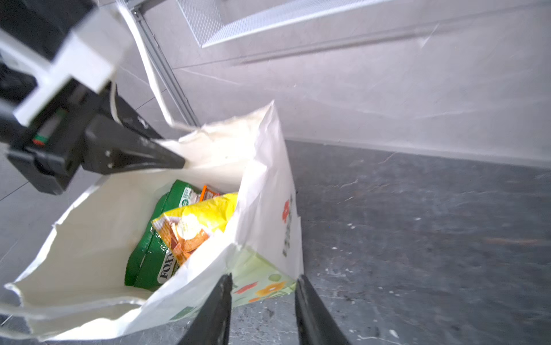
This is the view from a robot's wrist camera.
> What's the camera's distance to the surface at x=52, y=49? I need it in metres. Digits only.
0.097
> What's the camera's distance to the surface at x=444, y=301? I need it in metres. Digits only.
0.254
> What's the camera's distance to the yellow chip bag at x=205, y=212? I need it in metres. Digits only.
0.189
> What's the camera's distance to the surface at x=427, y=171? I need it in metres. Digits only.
0.388
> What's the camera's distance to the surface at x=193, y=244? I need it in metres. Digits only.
0.184
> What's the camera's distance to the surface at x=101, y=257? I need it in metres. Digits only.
0.201
